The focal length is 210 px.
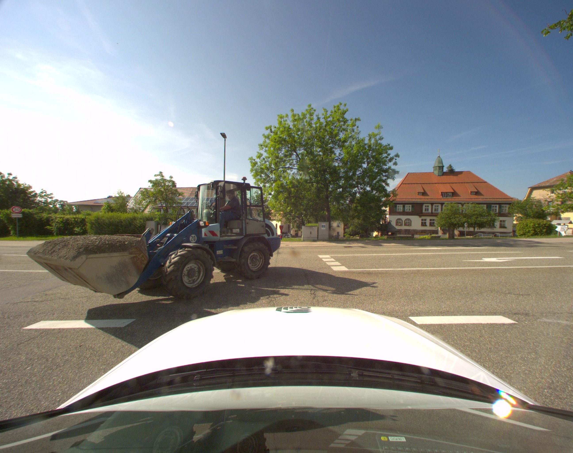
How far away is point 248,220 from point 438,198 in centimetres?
6202

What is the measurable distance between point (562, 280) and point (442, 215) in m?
48.1

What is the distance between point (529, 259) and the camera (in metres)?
8.73

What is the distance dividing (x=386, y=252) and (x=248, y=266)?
7867mm

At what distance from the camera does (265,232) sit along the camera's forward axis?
6.26 metres

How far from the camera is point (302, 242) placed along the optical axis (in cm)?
1492

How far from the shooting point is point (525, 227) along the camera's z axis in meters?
23.7

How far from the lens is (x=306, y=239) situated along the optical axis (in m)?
16.2

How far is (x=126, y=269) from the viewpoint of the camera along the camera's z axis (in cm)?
341

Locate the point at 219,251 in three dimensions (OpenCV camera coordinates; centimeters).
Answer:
(-197, 73, 597)

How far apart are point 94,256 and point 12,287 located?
4.71 metres

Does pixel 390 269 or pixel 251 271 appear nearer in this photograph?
pixel 251 271

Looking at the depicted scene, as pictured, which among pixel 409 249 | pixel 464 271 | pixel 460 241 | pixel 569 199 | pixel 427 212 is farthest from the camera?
pixel 427 212

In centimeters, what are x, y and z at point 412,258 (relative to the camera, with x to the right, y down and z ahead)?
(520, 139, 915)

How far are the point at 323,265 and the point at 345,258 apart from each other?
6.47ft

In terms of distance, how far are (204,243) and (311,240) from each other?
37.1ft

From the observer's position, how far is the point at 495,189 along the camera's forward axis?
173ft

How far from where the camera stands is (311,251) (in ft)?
36.8

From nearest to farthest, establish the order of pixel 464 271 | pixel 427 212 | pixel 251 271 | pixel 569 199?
pixel 251 271 < pixel 464 271 < pixel 569 199 < pixel 427 212

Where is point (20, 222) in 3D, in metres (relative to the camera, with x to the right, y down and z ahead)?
(-26.86, -0.31, 21.34)

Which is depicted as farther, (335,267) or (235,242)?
(335,267)

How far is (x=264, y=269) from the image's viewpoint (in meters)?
6.14

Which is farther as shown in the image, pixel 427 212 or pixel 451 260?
pixel 427 212
